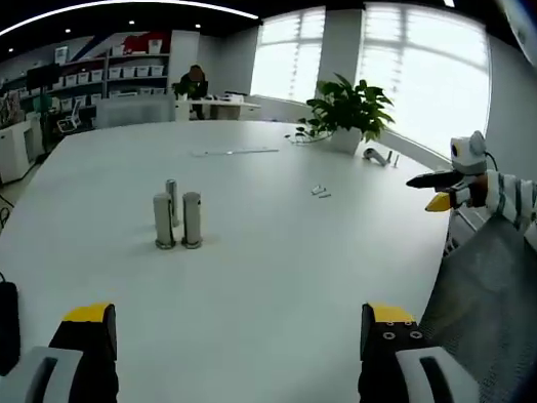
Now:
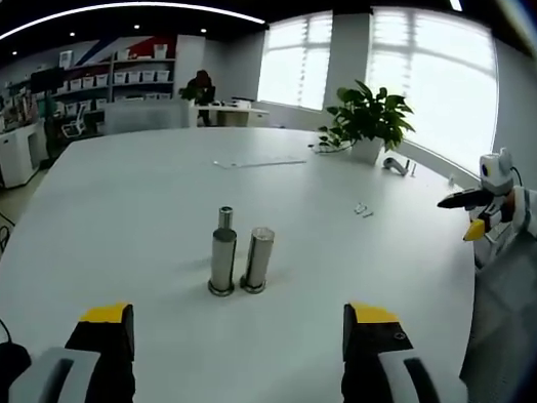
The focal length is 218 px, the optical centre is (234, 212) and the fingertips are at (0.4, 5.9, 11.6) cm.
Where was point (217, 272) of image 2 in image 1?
[160, 229]
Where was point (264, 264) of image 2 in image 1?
[197, 224]
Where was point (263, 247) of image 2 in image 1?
[193, 208]
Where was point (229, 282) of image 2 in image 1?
[170, 239]
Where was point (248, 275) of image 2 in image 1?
[185, 233]
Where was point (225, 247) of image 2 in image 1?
[163, 209]
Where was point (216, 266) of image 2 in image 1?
[158, 224]
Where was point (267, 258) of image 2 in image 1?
[199, 219]
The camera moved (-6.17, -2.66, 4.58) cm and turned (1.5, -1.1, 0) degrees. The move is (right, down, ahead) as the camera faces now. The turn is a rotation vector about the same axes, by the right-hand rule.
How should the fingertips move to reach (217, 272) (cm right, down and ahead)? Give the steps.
In image 1: (160, 229)
Lens distortion: small
With the camera's turn undone = (160, 229) rotated by (-1.5, 1.1, 0) degrees = (164, 235)
Disparity in x = 164 − 217 = -53 px
Pixels from centre = 164 − 234 = -70 px
Depth = (focal length × move right − pixels from centre × move ahead) / disparity = (218 × (-6.17) − (-70) × 4.58) / (-53) = (-1345.06 − (-320.6)) / (-53) = -1024.46 / (-53) = 19.3 cm
Right of the camera = (x − centre x) × depth / focal length = (217 − 234) × 19.3 / 218 = -1.5 cm
Down from the camera = (y − centre y) × depth / focal length = (272 − 212) × 19.3 / 218 = 5.3 cm
Offset = (right, down, depth) − fingertips = (-1.5, 5.3, 19.3) − (0.4, 5.9, 11.6) = (-1.9, -0.6, 7.7) cm
Between the fingers? no
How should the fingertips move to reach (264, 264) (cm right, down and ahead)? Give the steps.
In image 1: (197, 224)
Lens distortion: small
With the camera's turn undone = (197, 224) rotated by (-1.5, 1.1, 0) degrees = (201, 230)
Disparity in x = 201 − 264 = -63 px
Pixels from centre = 201 − 234 = -33 px
Depth = (focal length × move right − pixels from centre × move ahead) / disparity = (218 × (-6.17) − (-33) × 4.58) / (-63) = (-1345.06 − (-151.14)) / (-63) = -1193.92 / (-63) = 19.0 cm
Right of the camera = (x − centre x) × depth / focal length = (264 − 234) × 19.0 / 218 = 2.6 cm
Down from the camera = (y − centre y) × depth / focal length = (264 − 212) × 19.0 / 218 = 4.5 cm
Offset = (right, down, depth) − fingertips = (2.6, 4.5, 19.0) − (0.4, 5.9, 11.6) = (2.2, -1.4, 7.4) cm
Between the fingers? no
